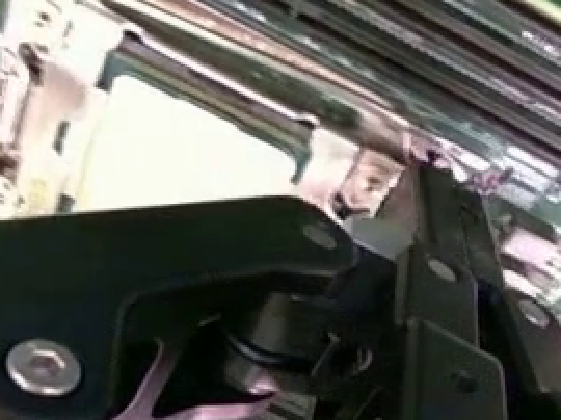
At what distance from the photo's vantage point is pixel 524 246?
0.538ft

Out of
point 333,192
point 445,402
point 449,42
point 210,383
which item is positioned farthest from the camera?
point 333,192

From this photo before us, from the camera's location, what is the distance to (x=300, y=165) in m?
0.165

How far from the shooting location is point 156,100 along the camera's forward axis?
163 mm

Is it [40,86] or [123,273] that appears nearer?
[123,273]

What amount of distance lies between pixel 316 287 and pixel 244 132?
6.2 centimetres

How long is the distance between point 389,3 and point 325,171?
3.6 cm

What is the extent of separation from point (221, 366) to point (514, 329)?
42 mm

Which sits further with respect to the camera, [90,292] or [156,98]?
[156,98]

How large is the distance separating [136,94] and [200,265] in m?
0.074

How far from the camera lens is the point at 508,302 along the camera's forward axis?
121 millimetres

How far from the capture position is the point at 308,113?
0.528 feet

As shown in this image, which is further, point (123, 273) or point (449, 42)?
point (449, 42)

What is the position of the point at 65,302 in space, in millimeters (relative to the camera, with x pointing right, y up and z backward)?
(-21, -9, -82)

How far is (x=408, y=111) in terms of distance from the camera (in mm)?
158

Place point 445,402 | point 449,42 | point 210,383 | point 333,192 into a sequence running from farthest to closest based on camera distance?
point 333,192
point 449,42
point 210,383
point 445,402

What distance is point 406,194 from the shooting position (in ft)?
0.475

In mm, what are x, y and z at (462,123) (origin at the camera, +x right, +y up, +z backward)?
(35, 17, -158)

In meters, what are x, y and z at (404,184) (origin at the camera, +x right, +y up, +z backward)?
(0.023, 0.005, -0.149)

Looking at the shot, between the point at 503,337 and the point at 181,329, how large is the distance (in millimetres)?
46

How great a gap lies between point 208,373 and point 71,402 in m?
0.038

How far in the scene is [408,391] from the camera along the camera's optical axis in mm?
84

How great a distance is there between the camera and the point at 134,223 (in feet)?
0.323
